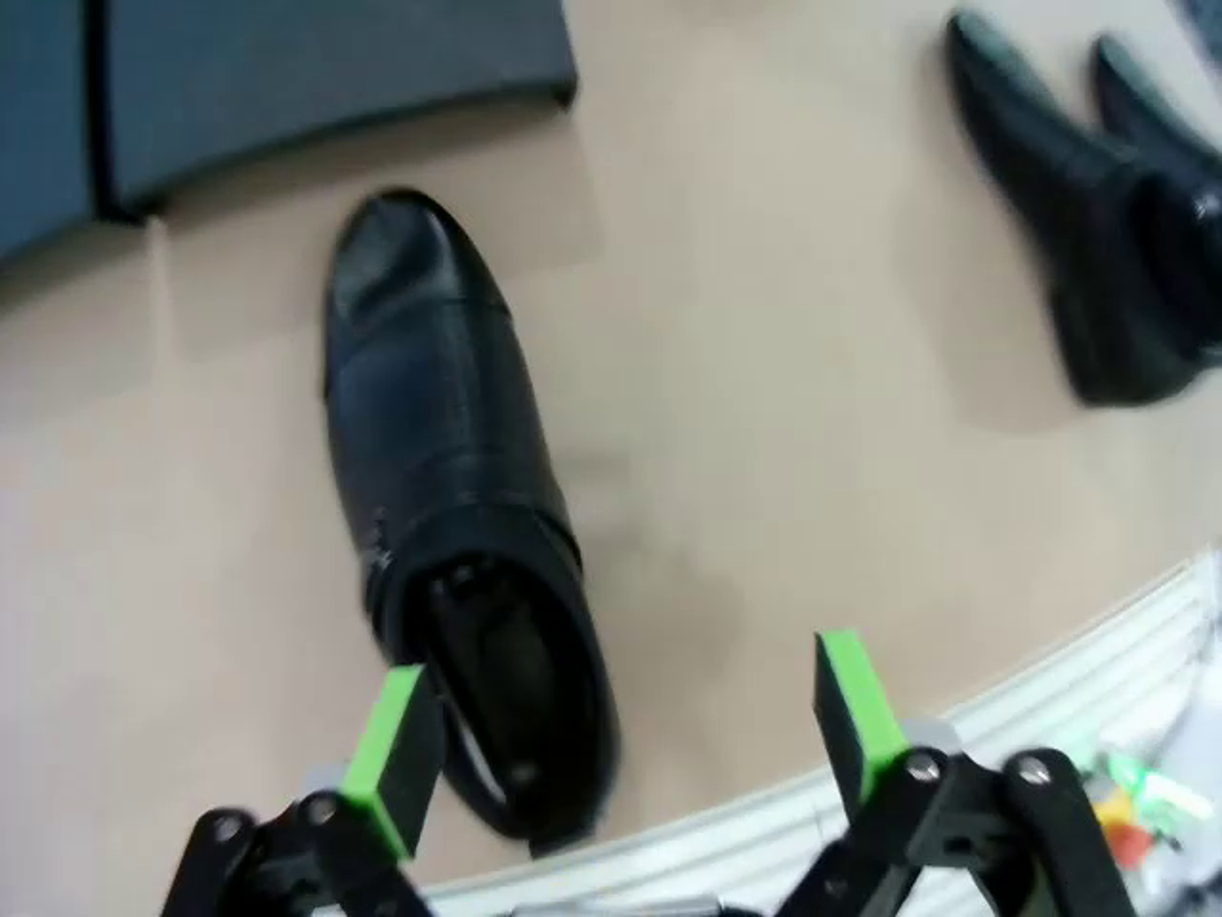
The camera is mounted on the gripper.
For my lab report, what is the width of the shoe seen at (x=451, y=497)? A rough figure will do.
approx. 8 cm
